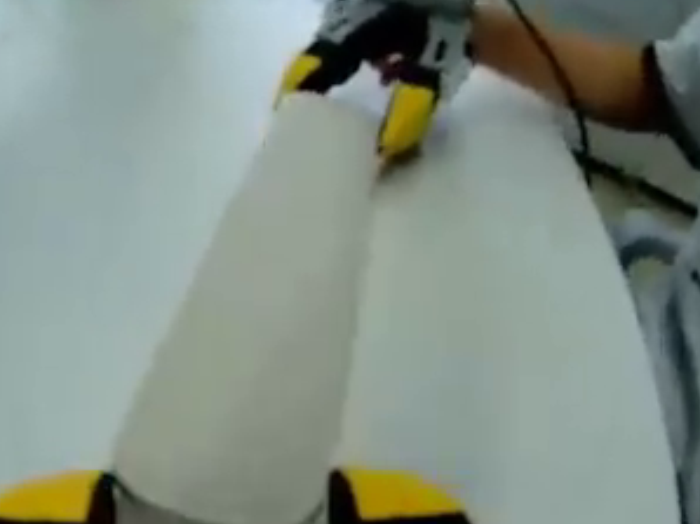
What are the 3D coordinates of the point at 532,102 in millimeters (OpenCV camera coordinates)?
(204, -166, 486)

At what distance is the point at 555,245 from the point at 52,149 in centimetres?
30.2

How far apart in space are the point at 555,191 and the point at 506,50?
0.467 ft

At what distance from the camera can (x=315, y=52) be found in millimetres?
299

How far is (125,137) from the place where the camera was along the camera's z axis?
10.38 inches

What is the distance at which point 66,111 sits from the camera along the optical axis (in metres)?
0.276

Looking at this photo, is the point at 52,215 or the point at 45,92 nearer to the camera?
the point at 52,215

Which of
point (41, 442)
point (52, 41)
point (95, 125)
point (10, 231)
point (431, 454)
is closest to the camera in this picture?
point (41, 442)

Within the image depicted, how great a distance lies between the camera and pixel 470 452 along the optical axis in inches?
6.41

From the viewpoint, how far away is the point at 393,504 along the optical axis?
0.309 ft

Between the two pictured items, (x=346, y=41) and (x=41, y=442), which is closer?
(x=41, y=442)

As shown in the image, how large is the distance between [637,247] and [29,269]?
1.877 feet

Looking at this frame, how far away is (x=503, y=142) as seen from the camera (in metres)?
0.377

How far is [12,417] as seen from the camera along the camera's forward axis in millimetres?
125

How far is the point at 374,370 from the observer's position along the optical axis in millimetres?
180

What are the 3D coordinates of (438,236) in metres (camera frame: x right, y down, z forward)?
(0.047, -0.013, 0.255)

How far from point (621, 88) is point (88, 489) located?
48.7 centimetres

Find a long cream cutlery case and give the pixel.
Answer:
(271,311)
